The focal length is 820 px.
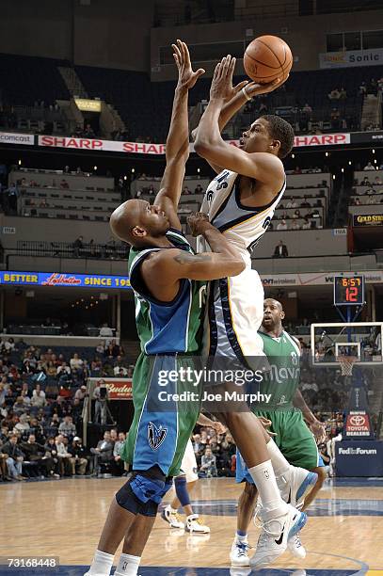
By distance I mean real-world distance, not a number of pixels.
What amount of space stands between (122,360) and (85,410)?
5.98 metres

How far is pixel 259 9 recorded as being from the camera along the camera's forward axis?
4178 cm

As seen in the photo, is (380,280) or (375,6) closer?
(380,280)

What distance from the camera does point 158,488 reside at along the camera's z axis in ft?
15.1

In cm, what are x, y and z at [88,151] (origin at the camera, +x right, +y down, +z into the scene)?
(-465, -621, 3703)

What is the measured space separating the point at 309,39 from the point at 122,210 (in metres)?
38.6

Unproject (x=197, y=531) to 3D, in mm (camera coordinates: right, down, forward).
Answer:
(63, 2716, 9117)

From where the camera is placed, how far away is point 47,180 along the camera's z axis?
36.7 m

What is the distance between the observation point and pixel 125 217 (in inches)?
190

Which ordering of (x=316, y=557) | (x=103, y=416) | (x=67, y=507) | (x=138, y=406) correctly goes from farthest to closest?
(x=103, y=416) → (x=67, y=507) → (x=316, y=557) → (x=138, y=406)

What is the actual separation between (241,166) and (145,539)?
7.48 feet

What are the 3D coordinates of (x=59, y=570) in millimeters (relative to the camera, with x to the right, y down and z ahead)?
(-992, 2130, 6152)

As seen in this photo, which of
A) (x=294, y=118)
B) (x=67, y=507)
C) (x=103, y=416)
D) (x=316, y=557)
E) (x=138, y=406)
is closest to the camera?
(x=138, y=406)

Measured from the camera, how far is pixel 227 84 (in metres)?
5.32

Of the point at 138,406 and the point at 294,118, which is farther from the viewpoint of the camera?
the point at 294,118

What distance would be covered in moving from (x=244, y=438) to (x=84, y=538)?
4.08 metres

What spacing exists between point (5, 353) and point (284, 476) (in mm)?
22105

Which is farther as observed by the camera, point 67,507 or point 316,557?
point 67,507

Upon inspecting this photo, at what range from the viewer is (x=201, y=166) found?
125ft

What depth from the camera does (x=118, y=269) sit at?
108 ft

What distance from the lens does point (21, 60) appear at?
4041 cm

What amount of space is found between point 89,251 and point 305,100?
13859mm

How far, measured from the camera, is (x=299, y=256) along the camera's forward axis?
32906 mm
